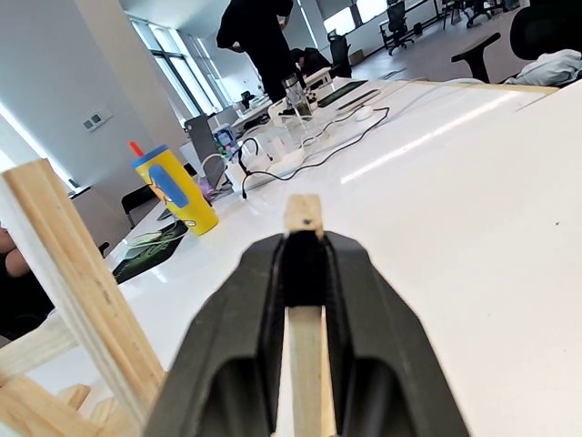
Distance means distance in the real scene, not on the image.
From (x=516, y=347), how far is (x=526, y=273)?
2.47 inches

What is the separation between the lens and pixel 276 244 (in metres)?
0.087

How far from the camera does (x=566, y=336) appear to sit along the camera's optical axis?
0.161 m

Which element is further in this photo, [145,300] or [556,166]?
[145,300]

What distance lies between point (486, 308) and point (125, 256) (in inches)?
36.34

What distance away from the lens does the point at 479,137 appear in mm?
392

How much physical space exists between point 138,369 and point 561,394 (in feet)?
0.866

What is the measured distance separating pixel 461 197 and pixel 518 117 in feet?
0.614

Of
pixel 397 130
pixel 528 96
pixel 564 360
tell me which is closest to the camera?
pixel 564 360

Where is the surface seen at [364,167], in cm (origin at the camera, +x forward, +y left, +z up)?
(50.8, -12.7, 11.9)

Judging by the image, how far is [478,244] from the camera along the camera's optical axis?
0.247m

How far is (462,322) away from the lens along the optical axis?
20.0 centimetres

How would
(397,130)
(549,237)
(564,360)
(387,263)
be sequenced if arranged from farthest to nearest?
(397,130)
(387,263)
(549,237)
(564,360)

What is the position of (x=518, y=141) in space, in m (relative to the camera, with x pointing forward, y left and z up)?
(0.338, -0.274, 0.111)

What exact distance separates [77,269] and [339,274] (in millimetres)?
184

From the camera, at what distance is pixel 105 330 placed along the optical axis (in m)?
0.186

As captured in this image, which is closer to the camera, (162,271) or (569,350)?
(569,350)

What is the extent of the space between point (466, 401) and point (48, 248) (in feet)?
0.865

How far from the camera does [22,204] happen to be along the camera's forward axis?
157 mm

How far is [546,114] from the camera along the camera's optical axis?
35.5 centimetres

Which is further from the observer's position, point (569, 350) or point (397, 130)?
point (397, 130)

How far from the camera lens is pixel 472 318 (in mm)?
198

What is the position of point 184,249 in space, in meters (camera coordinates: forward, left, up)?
(0.634, 0.255, -0.041)
